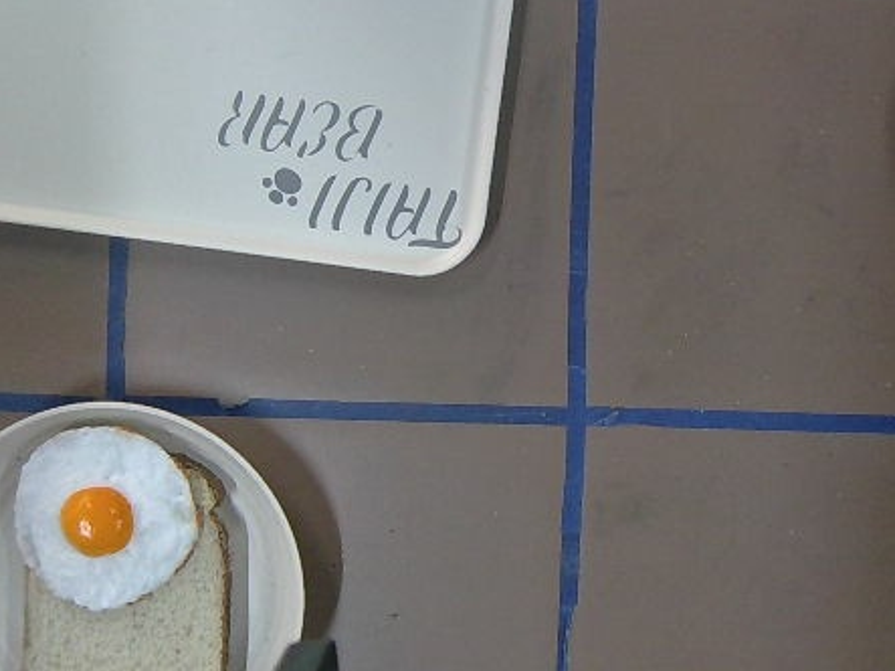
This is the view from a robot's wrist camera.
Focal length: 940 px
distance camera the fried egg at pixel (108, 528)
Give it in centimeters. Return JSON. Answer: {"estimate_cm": 46.9}
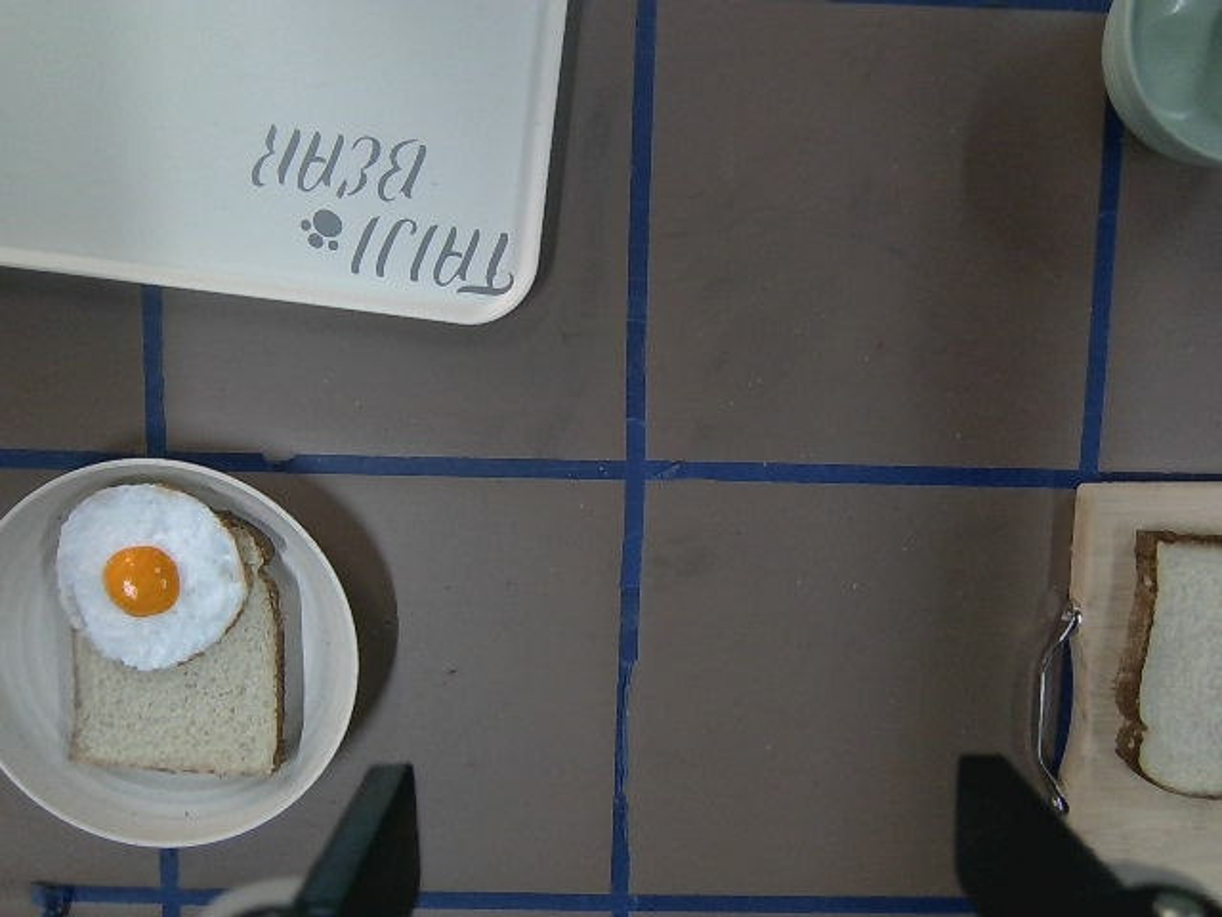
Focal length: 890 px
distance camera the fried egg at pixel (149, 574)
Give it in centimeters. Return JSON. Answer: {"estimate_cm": 43.0}
